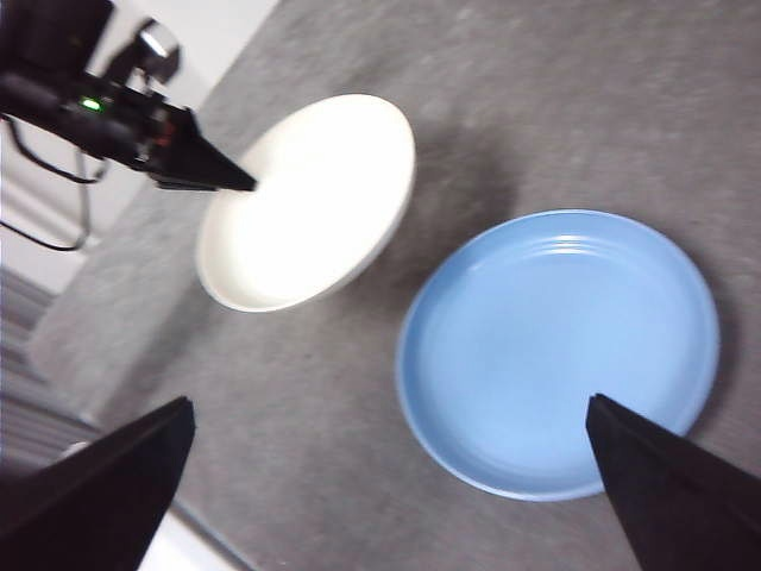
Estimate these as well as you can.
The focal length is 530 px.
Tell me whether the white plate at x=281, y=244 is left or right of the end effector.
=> left
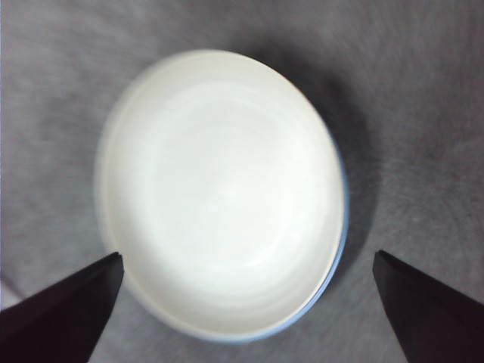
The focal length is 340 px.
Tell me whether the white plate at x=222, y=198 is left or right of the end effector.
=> left
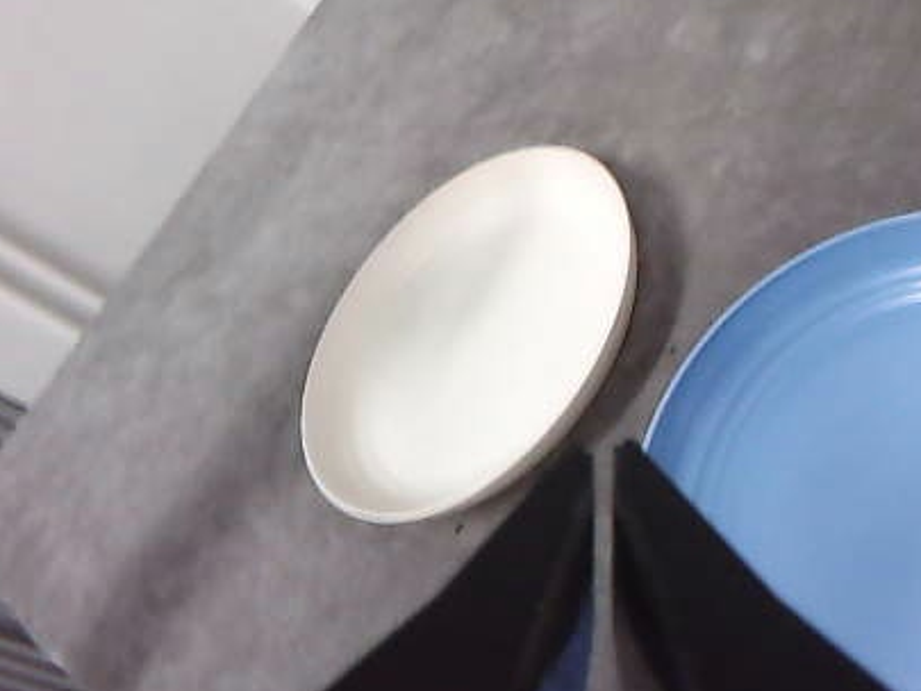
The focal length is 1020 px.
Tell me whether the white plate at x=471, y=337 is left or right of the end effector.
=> left
